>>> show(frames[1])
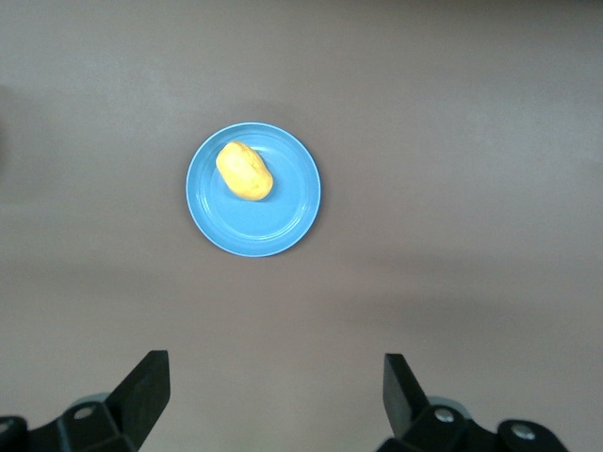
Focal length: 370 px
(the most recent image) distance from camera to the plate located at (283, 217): 56.2 centimetres
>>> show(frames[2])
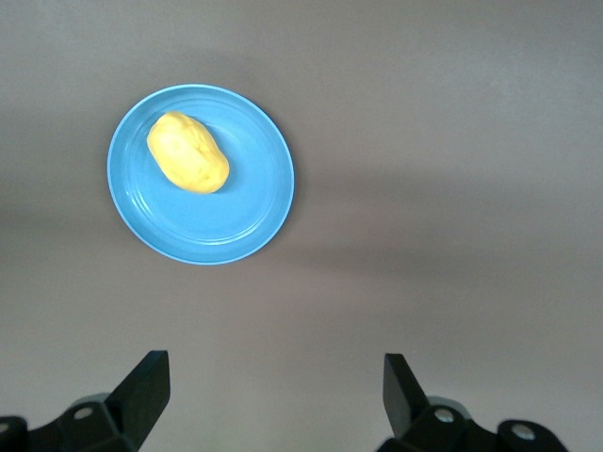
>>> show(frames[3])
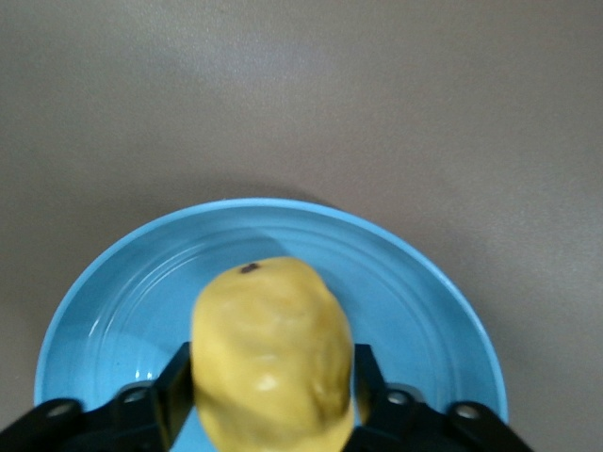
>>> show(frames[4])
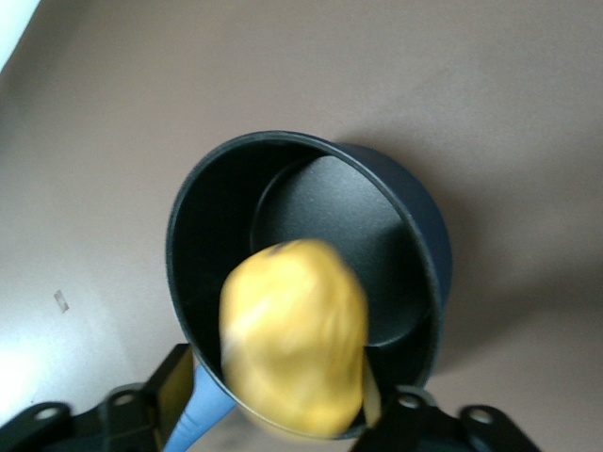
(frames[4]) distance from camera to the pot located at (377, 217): 24.1 centimetres
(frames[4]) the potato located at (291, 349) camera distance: 14.6 centimetres
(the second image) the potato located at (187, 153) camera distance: 35.9 centimetres
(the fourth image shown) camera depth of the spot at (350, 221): 25.0 centimetres
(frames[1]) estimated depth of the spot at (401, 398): 11.8 centimetres
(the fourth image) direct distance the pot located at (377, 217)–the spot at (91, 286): 37.2 centimetres
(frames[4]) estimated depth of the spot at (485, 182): 21.6 centimetres
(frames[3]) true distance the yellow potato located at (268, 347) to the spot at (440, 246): 9.2 centimetres
